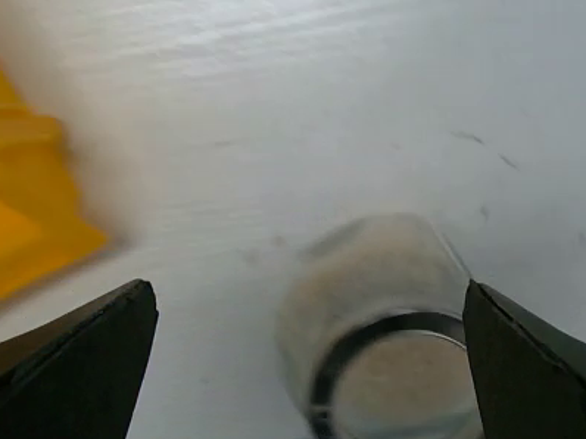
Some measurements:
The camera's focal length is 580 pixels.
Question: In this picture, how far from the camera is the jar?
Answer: approx. 7.8 in

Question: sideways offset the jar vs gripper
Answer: right by 1.1 in

